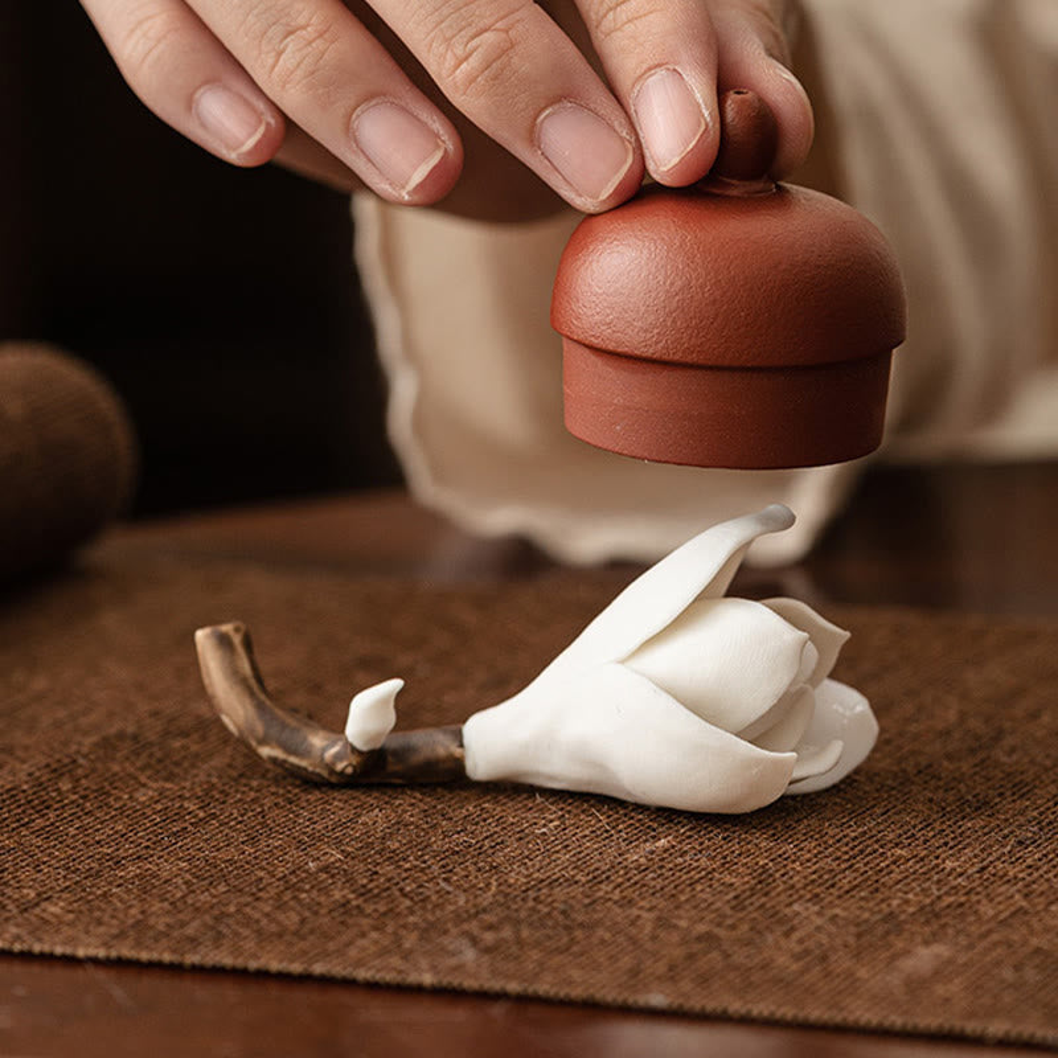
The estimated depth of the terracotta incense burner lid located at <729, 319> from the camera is 0.317 meters.
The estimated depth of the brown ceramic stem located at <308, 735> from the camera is 0.351 meters.
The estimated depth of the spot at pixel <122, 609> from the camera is 0.448 meters.
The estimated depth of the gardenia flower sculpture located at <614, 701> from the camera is 0.333 meters.
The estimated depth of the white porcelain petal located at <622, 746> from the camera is 0.332 meters.
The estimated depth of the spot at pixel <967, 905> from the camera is 0.315 meters.
